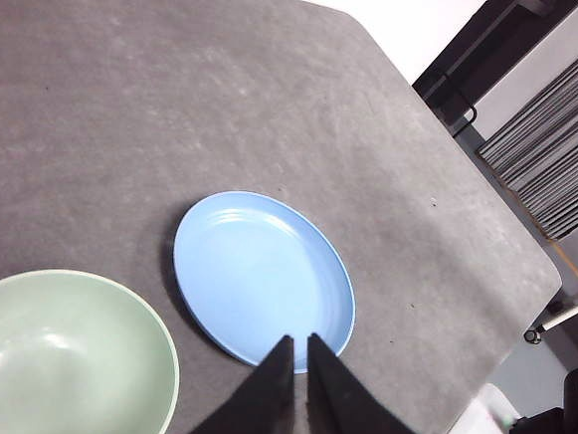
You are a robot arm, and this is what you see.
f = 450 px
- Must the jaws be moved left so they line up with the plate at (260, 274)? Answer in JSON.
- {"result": true}
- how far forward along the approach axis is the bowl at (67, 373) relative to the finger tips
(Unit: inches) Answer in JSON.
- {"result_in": 6.0}
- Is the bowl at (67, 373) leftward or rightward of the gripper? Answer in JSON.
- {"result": "left"}
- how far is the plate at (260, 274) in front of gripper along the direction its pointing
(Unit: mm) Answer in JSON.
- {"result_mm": 311}
